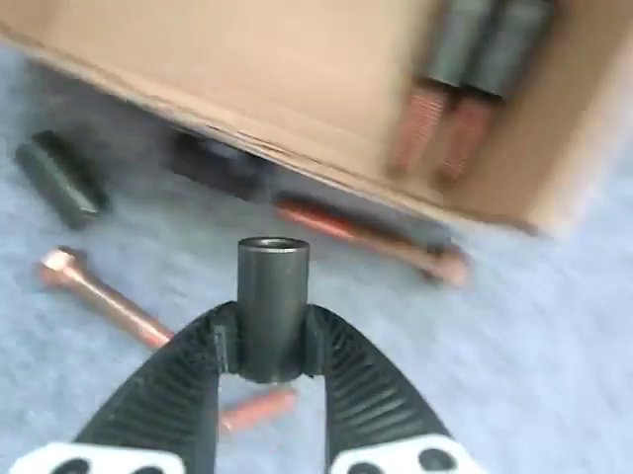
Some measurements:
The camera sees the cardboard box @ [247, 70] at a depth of 17.4 centimeters.
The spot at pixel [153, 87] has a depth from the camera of 17.5 centimeters.
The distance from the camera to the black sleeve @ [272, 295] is 11.3 centimeters.
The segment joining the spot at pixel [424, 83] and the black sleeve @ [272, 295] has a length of 10.1 centimeters.
